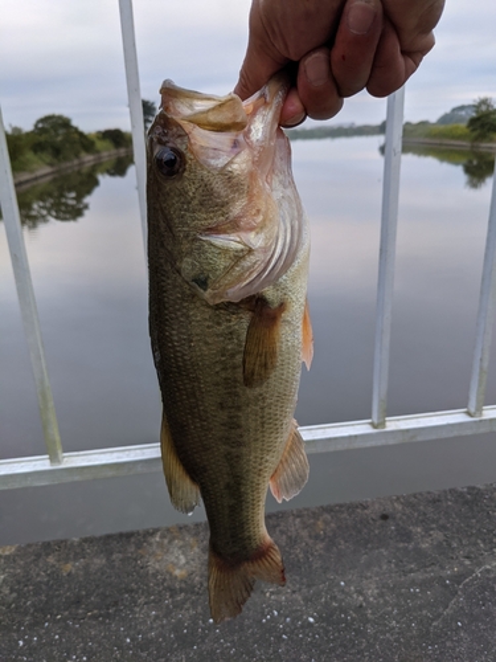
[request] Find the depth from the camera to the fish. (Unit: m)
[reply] Roughly 0.545 m.
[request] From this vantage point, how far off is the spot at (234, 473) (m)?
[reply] Roughly 0.600 m.
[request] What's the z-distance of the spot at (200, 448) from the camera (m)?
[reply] Roughly 0.588 m.
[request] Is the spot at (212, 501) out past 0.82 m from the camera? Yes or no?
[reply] No.
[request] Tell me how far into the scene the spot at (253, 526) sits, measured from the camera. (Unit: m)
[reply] Roughly 0.628 m.
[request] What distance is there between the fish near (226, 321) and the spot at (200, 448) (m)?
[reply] Roughly 0.108 m.
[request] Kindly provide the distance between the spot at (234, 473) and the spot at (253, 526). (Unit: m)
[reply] Roughly 0.058 m.
